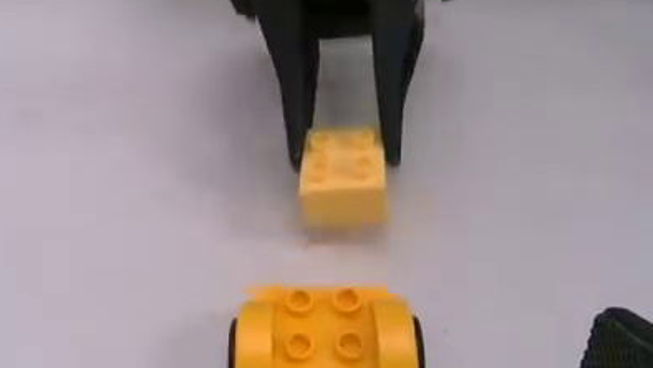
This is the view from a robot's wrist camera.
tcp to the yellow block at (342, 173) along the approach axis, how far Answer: 139 millimetres
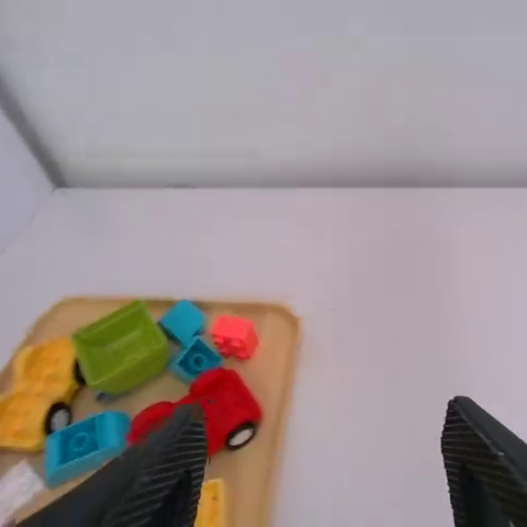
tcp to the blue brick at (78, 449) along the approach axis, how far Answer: 155 millimetres
